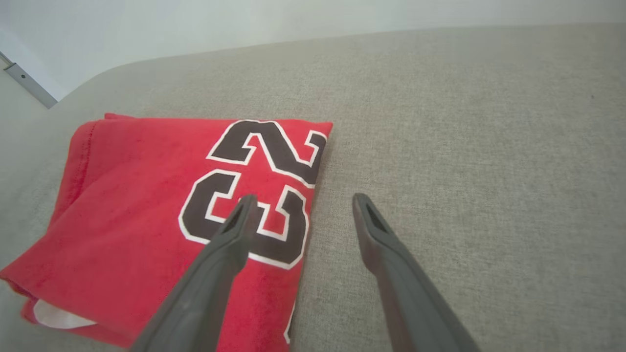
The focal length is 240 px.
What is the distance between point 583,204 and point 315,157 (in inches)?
5.92

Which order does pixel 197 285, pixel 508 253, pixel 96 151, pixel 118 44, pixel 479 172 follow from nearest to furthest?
pixel 197 285 → pixel 508 253 → pixel 479 172 → pixel 96 151 → pixel 118 44

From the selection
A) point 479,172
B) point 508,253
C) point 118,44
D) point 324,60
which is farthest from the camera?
point 118,44

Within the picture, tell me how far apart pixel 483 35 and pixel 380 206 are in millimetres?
250

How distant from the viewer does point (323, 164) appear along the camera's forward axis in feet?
0.581

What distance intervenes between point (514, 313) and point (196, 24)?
69.8 cm

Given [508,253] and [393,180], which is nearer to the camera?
[508,253]

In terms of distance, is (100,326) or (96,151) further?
(96,151)

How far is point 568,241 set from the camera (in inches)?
4.60

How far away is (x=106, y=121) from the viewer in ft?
0.632

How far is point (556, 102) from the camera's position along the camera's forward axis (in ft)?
0.563

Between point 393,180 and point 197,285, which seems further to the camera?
point 393,180

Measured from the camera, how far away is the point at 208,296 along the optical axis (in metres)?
0.063

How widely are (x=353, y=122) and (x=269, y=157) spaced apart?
0.085 m

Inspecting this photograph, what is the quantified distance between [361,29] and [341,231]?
1.497 ft

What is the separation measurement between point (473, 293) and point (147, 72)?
0.499 metres

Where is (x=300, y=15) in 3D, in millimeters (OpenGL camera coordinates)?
(-26, 316, -472)

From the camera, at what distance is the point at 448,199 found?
142 mm

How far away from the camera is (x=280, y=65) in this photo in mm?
291

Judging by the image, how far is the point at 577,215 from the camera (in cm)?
12.2

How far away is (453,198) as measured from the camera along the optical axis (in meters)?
0.142

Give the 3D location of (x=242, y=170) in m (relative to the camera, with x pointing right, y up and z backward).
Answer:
(-0.042, 0.003, -0.142)

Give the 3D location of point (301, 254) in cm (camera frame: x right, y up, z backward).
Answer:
(-0.6, -4.3, -13.1)
